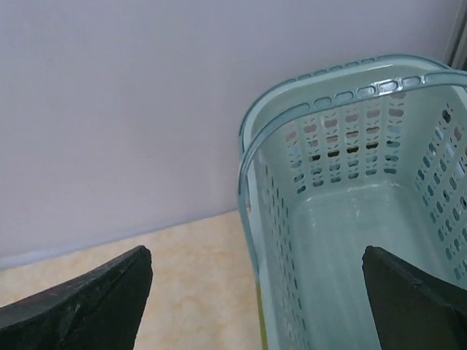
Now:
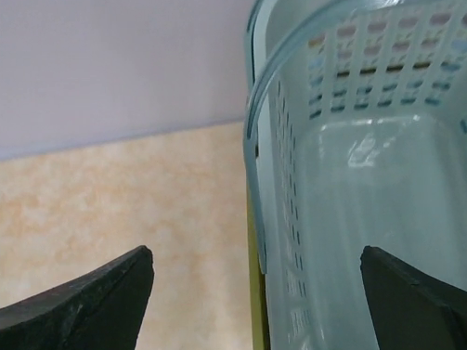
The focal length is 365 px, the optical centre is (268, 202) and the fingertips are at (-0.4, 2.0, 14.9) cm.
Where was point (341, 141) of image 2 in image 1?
[325, 207]
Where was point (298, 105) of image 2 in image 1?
[286, 183]
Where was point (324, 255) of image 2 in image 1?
[323, 301]
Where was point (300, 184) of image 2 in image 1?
[294, 242]
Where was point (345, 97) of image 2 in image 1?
[322, 174]
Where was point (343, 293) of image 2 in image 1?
[342, 331]
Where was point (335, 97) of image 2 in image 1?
[314, 174]
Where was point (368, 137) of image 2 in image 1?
[346, 202]
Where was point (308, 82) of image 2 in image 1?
[290, 165]
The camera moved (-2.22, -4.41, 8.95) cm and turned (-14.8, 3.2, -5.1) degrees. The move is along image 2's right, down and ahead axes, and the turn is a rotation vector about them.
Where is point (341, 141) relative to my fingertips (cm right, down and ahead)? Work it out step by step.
Match in image 1: (325, 207)
Lens distortion: small
Corrected for the turn = (325, 207) rotated by (14.8, -3.2, 5.1) degrees = (309, 116)
Shift in x = 309 - 341 = -32 px
Pixels from centre = 309 - 268 = 41 px
Depth = (focal length * move right - pixels from centre * move ahead) / shift = (365 * (-2.22) - 41 * 8.95) / (-32) = (-810.3 - 366.95) / (-32) = -1177.25 / (-32) = 36.8 cm
Right of the camera = (x - centre x) * depth / focal length = (341 - 268) * 36.8 / 365 = 7.4 cm
Down from the camera = (y - centre y) * depth / focal length = (141 - 202) * 36.8 / 365 = -6.2 cm
Offset = (right, down, depth) - fingertips = (7.4, -6.2, 36.8) - (-0.4, 2.0, 14.9) = (7.8, -8.2, 21.9) cm
Between the fingers? no
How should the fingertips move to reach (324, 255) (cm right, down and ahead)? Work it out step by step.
Match in image 1: (323, 301)
Lens distortion: small
Corrected for the turn = (323, 301) rotated by (14.8, -3.2, 5.1) degrees = (296, 208)
Shift in y = 208 - 255 = -47 px
Pixels from centre = 208 - 202 = 6 px
Depth = (focal length * move down - pixels from centre * move ahead) / shift = (365 * (-4.41) - 6 * 8.95) / (-47) = (-1609.65 - 53.7) / (-47) = -1663.35 / (-47) = 35.4 cm
Right of the camera = (x - centre x) * depth / focal length = (324 - 268) * 35.4 / 365 = 5.4 cm
Down from the camera = (y - centre y) * depth / focal length = (255 - 202) * 35.4 / 365 = 5.1 cm
Offset = (right, down, depth) - fingertips = (5.4, 5.1, 35.4) - (-0.4, 2.0, 14.9) = (5.8, 3.1, 20.5) cm
Between the fingers? no
